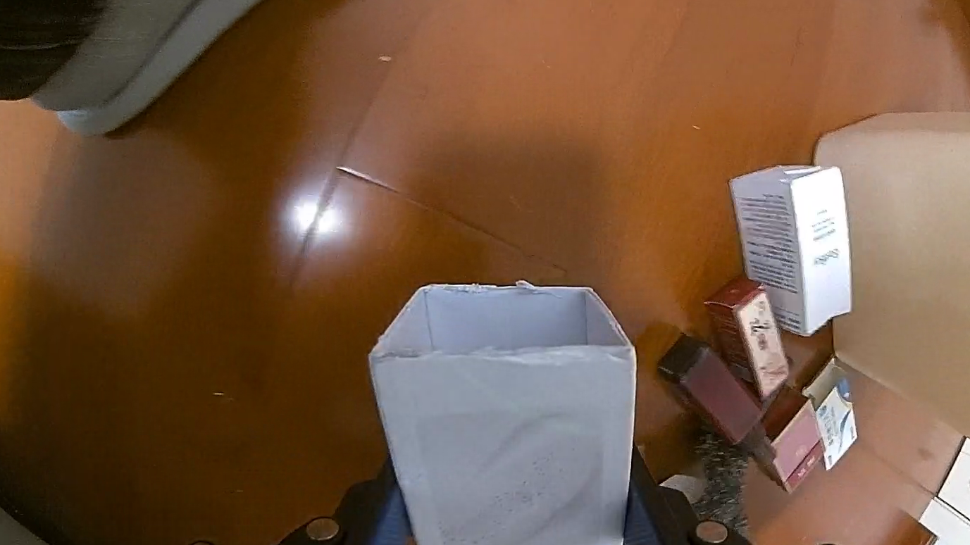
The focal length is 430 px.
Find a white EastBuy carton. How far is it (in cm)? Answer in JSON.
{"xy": [504, 393], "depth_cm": 8.5}
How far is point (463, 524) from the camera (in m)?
0.097
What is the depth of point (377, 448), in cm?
22.0
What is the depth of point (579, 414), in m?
0.087
